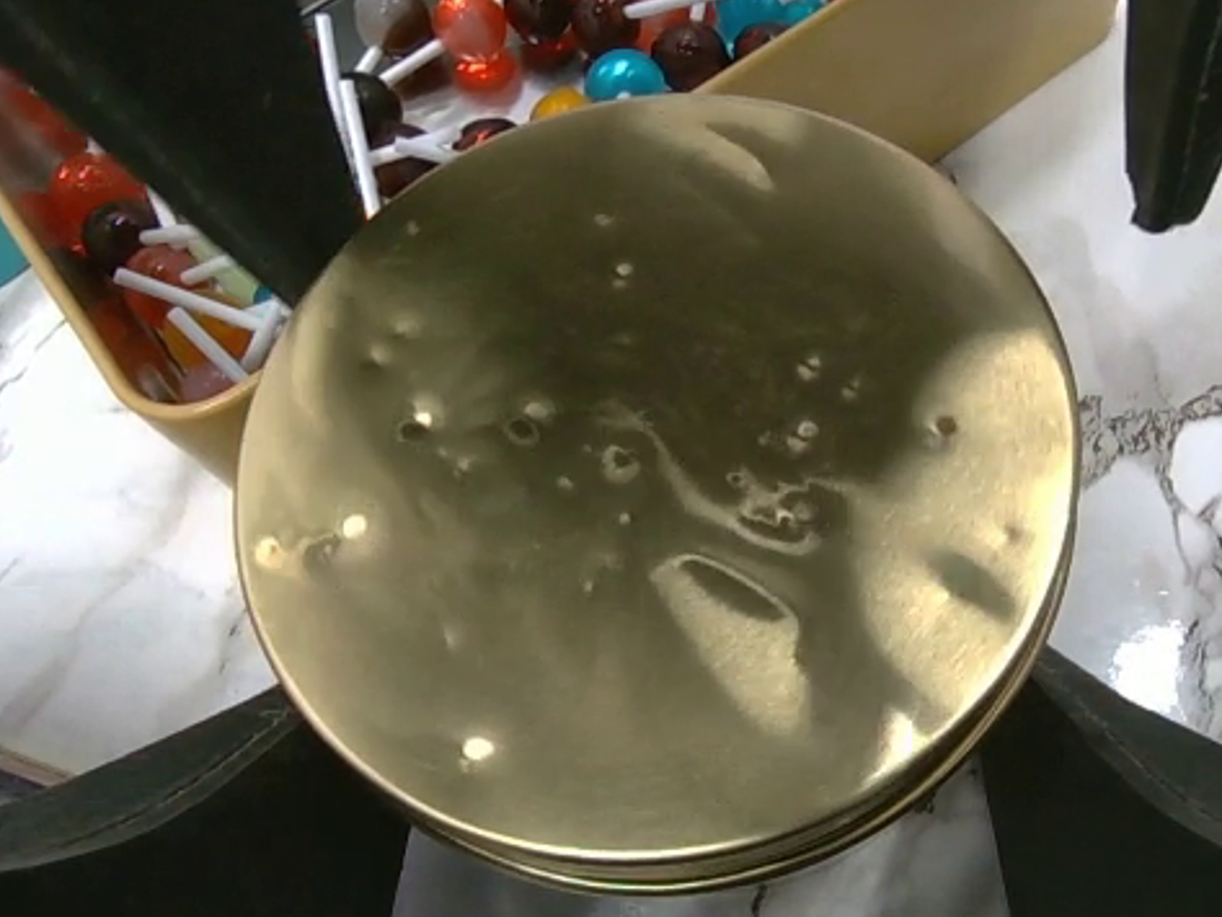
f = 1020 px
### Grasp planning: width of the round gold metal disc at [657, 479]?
about 8.0 cm

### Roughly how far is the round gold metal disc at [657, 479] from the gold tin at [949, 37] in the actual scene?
about 11.0 cm

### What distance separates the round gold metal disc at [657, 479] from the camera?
about 9.4 cm

